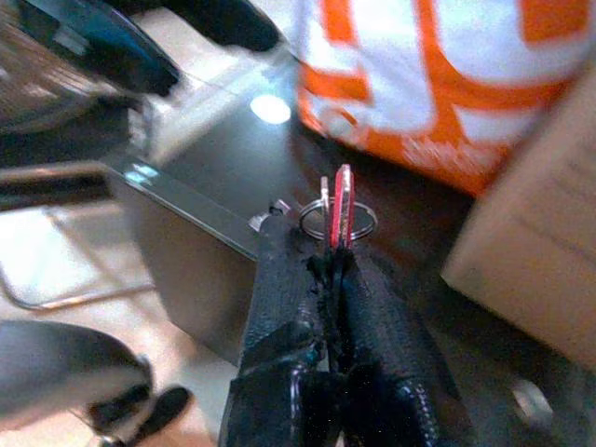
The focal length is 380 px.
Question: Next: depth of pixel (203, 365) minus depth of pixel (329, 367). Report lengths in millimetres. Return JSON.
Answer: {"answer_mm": 772}

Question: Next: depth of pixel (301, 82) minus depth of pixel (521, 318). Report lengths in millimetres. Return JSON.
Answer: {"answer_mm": 136}

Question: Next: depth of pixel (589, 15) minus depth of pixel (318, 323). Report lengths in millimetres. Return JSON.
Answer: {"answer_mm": 239}

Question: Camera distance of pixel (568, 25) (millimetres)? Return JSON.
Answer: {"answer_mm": 306}

